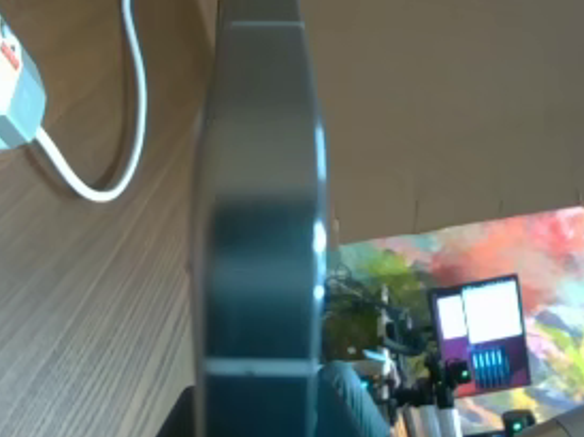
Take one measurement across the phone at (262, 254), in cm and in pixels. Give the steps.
Actual size ≈ 1.0 cm
Endpoints: (195, 254), (325, 254)
Apparent size = 325 - 195 = 130 px
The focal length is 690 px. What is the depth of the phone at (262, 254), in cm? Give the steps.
Depth = focal length × actual size / apparent size = 690 × 1.0 / 130 = 5.3 cm
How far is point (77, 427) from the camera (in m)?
0.47
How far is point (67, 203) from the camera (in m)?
0.51
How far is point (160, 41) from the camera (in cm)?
74.0
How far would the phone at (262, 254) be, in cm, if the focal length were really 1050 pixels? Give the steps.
Depth = focal length × actual size / apparent size = 1050 × 1.0 / 130 = 8.1 cm
